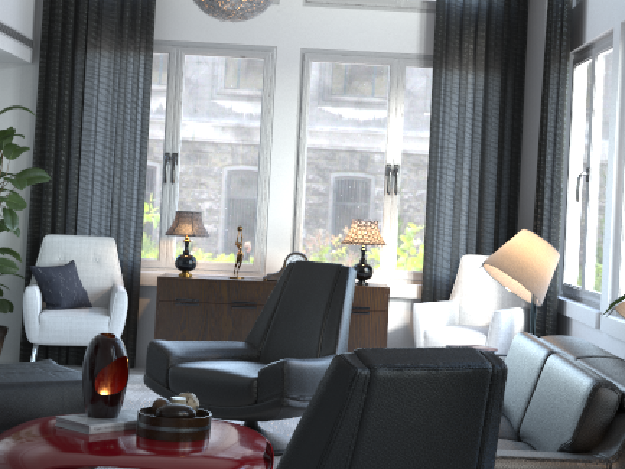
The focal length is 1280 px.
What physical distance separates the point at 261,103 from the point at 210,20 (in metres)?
0.62

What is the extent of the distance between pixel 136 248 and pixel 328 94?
5.13 feet

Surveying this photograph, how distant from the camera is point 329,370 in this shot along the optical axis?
2422mm

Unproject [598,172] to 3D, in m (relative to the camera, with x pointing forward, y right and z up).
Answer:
(7.03, 1.59, 0.34)

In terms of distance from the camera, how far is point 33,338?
7395 millimetres

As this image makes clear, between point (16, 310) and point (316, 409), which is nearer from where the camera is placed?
point (316, 409)

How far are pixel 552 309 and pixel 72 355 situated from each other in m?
3.00

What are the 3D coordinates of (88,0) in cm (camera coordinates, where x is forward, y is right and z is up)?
(808, -141, 148)

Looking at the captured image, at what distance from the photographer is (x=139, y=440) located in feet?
13.6

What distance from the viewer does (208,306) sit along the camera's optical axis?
7729mm

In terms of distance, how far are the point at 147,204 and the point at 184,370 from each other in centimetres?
281

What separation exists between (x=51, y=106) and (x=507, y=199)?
116 inches

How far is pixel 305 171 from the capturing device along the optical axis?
820 centimetres

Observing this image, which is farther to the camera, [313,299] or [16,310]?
[16,310]

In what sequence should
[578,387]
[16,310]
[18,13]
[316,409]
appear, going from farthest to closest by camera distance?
[16,310]
[18,13]
[578,387]
[316,409]

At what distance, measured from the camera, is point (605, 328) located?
248 inches

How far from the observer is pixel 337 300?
586cm

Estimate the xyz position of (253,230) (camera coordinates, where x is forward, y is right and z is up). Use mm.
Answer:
(8233, -377, 30)

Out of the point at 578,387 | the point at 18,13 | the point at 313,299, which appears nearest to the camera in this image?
the point at 578,387

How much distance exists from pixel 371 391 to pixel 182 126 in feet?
19.6

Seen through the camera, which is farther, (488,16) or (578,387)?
(488,16)

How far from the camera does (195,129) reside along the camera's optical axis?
324 inches

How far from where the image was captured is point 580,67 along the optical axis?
763cm
